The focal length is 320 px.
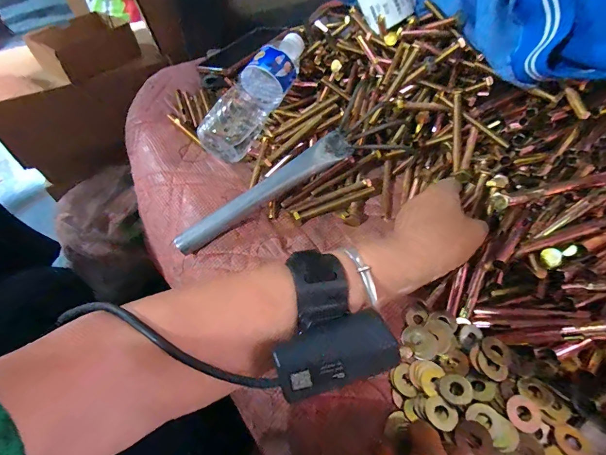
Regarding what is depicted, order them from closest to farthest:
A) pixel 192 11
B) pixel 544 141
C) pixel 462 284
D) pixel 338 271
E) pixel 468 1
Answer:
pixel 338 271 < pixel 462 284 < pixel 544 141 < pixel 468 1 < pixel 192 11

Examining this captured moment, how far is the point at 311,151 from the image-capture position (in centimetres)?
36.3

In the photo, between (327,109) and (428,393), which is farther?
(327,109)

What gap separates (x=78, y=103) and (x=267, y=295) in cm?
76.6

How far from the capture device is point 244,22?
674 millimetres

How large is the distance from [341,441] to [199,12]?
0.75 m

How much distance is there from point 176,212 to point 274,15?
521 mm

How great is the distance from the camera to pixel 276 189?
35.9 cm

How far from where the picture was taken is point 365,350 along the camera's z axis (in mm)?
190

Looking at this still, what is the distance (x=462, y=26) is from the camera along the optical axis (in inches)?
15.47

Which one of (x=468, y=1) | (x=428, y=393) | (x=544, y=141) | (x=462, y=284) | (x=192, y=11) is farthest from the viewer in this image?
(x=192, y=11)

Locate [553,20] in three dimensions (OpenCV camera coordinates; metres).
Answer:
(0.242, -0.201, 0.312)

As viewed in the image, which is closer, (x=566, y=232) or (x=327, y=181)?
(x=566, y=232)

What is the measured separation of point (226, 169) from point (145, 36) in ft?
2.02

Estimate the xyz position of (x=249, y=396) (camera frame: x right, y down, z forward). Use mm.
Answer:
(-48, 151, 289)

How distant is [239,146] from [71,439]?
32.6cm

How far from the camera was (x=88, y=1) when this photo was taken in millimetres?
1332

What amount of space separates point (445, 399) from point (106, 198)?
2.552 feet

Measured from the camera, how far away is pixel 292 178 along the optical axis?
0.36m

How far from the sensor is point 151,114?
0.48 metres

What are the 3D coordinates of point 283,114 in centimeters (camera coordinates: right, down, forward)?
(-2.8, -16.1, 46.2)

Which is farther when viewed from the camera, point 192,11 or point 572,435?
point 192,11

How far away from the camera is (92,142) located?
2.545 feet
